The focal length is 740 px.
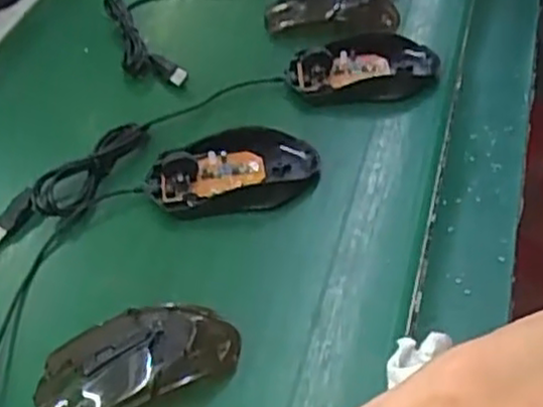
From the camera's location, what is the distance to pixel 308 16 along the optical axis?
0.619m

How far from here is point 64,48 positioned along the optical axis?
0.665m

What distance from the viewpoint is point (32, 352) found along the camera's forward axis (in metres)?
0.432

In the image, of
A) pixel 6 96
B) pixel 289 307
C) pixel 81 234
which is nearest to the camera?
pixel 289 307

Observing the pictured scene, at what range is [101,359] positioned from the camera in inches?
15.49

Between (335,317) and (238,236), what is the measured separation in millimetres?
89

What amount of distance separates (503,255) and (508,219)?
2.9 centimetres

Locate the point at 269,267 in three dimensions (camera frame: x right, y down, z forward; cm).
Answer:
(-0.1, 3.9, 45.4)

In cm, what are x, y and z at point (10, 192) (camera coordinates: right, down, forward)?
(-23.1, -0.9, 66.4)

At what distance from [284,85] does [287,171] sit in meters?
0.094

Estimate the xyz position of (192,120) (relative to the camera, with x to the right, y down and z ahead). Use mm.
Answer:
(-59, -62, 564)

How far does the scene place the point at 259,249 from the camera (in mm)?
465

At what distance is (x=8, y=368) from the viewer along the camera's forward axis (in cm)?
42.7

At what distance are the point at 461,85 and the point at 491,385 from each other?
425 millimetres

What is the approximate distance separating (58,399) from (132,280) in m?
0.100

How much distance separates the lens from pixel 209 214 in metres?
0.492

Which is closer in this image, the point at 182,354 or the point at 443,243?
the point at 182,354

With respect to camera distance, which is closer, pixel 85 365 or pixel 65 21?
pixel 85 365

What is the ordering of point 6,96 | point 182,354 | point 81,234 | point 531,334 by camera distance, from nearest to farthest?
1. point 531,334
2. point 182,354
3. point 81,234
4. point 6,96

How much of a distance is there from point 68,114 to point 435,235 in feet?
1.175

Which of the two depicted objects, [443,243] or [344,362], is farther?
[443,243]

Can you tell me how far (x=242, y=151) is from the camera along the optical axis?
0.516 meters

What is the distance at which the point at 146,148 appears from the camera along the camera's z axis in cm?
55.5
